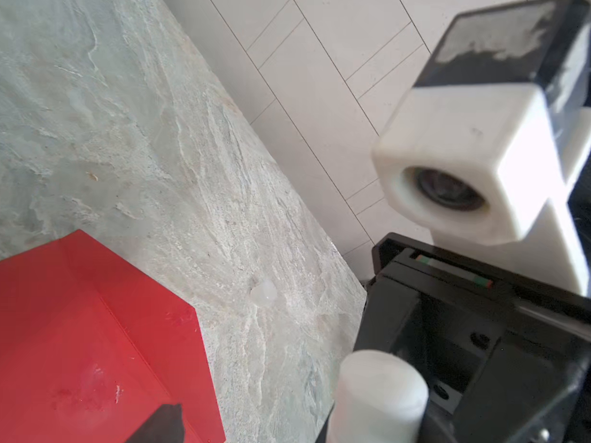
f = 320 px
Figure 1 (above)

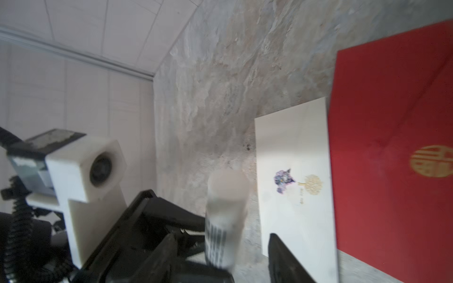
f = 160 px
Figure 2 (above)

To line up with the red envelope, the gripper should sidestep right.
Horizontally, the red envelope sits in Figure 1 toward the left.
